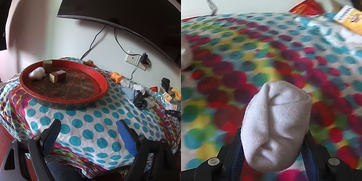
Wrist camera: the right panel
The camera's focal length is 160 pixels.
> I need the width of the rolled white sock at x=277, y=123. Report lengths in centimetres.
3.9
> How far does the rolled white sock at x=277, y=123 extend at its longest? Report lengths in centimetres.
5.7
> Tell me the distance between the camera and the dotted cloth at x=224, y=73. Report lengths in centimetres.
21.6
